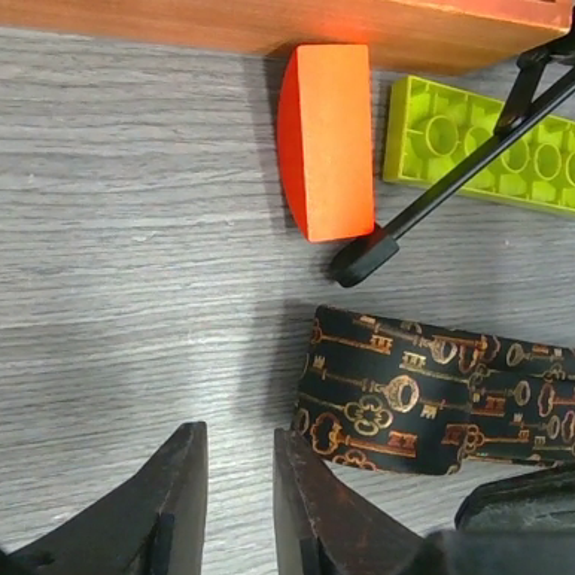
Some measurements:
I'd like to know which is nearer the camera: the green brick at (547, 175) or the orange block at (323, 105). The orange block.
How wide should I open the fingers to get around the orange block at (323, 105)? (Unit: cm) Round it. 3 centimeters.
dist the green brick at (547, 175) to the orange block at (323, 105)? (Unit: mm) 100 millimeters.
